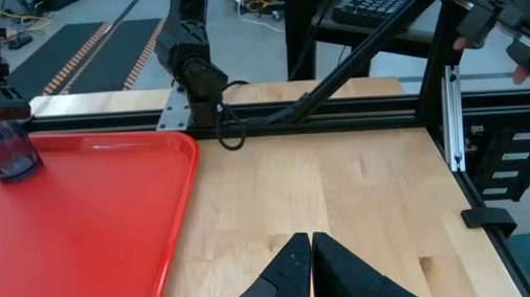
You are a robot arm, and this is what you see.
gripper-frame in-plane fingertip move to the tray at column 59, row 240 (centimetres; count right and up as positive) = -29.1, -14.8
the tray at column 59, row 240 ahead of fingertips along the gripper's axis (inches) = 11.2
